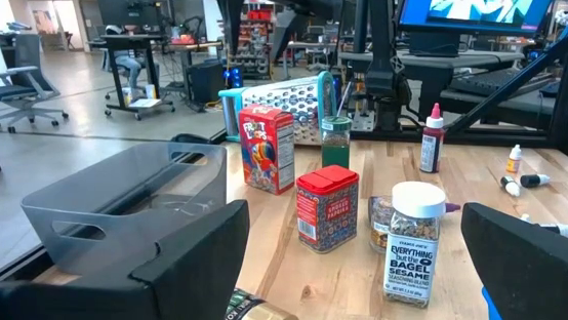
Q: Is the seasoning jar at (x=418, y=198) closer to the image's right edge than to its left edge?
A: yes
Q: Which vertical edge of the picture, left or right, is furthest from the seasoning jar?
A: left
